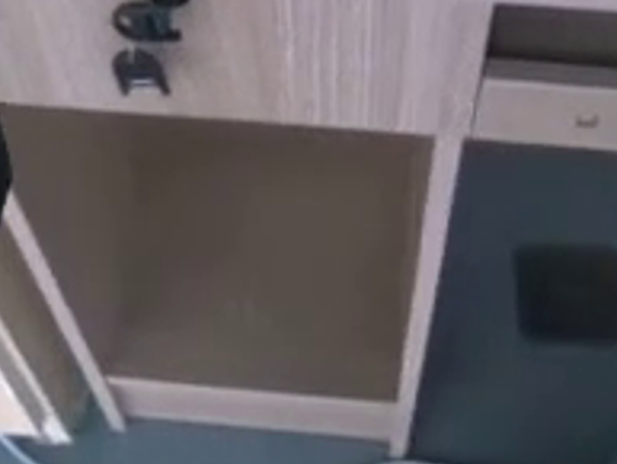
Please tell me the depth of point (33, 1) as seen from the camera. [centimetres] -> 48.3 cm
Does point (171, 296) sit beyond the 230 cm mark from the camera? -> No
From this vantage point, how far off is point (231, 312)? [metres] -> 0.985 m
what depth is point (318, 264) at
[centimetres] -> 100.7 cm
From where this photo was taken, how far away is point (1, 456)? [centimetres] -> 103.7 cm
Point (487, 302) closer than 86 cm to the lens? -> No
